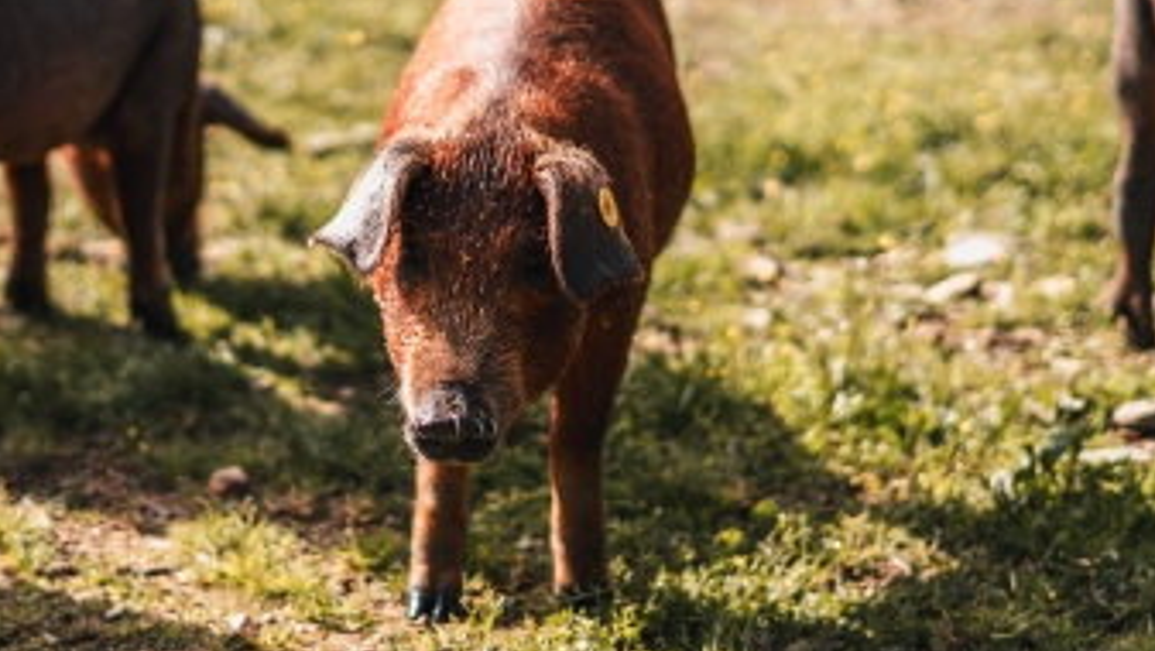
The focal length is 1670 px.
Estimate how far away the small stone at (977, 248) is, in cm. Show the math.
Edge pixels: (941, 252), (1012, 249)
Real size ≈ 29.4 cm
Size in the image = √((1012 − 941)² + (252 − 249)²) = 71 px
Distance = focal length × real size ÷ size in the image = 1670 × 29.4 ÷ 71 = 691.5 cm
